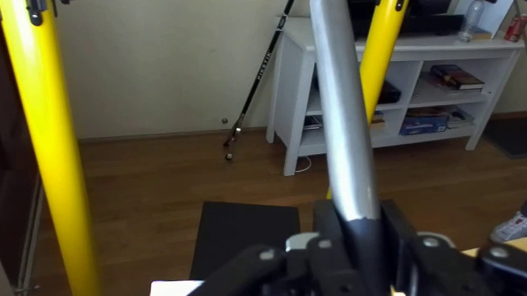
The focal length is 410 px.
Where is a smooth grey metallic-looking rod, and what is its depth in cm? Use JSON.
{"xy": [350, 163], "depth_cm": 15.2}
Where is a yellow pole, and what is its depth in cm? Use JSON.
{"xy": [31, 40], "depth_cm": 53.4}
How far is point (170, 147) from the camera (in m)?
2.024
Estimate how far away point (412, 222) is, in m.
1.769
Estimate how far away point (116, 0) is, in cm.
158.6
